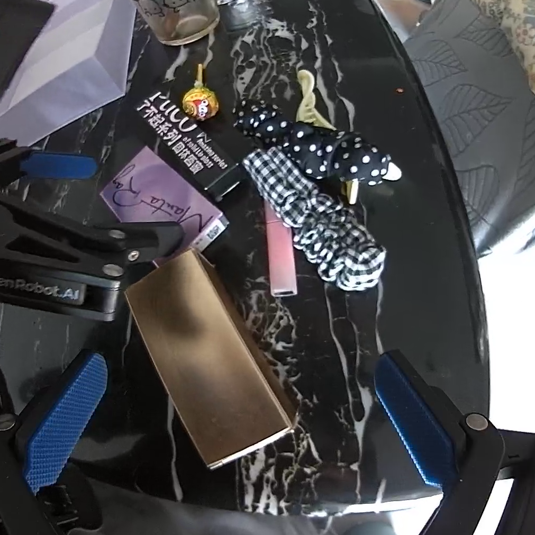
Query: Camera-to-black-and-white checked scrunchie seen at (328, 232) range?
Result: 6.3 inches
Query: Roughly how long would you say the black-and-white checked scrunchie seen at (328, 232) is?
Result: 3.7 inches
Query: nearer the camera? the black polka-dot scrunchie seen at (325, 153) or the yellow charm seen at (199, 102)
Result: the black polka-dot scrunchie
